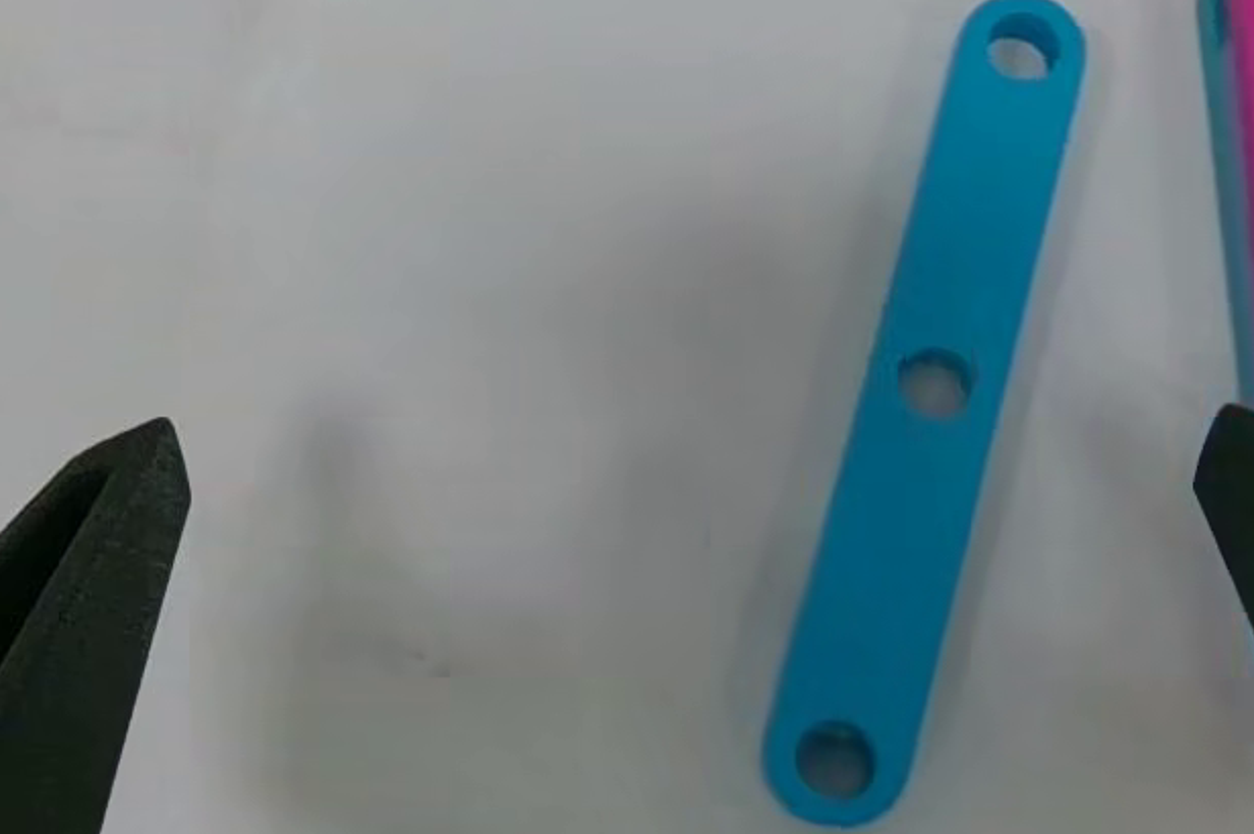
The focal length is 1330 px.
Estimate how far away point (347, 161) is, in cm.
18.9
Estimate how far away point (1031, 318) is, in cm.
18.2
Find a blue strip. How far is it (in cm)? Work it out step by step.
Pixel: (874, 613)
Edge pixels: (861, 392), (993, 427)
Size in the image = sqrt((993 - 861)**2 + (427 - 392)**2) = 137 px
Real size ~ 1.7 cm
Depth = focal length * real size / size in the image = 1330 * 1.7 / 137 = 16.5 cm
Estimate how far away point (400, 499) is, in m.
0.178
